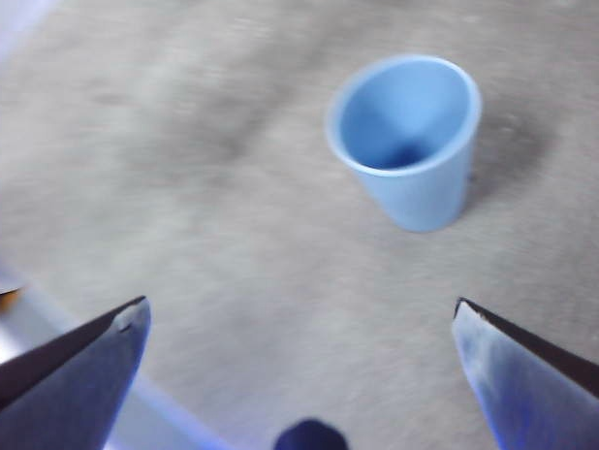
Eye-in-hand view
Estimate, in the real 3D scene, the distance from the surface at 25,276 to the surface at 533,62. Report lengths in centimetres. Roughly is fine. 52 cm.
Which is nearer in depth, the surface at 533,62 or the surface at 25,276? The surface at 533,62.
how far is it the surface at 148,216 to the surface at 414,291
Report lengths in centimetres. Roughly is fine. 27 cm.
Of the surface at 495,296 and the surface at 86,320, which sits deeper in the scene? The surface at 86,320.
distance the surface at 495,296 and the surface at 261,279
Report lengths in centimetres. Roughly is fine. 18 cm.
